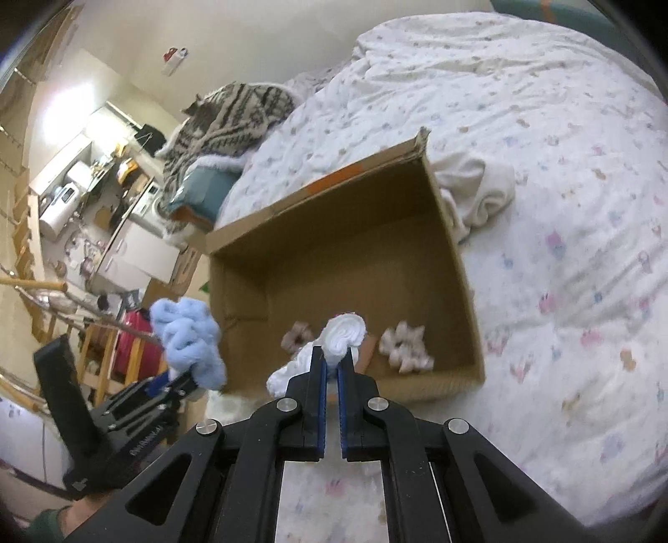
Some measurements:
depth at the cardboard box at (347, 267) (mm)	320
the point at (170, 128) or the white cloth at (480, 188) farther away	point at (170, 128)
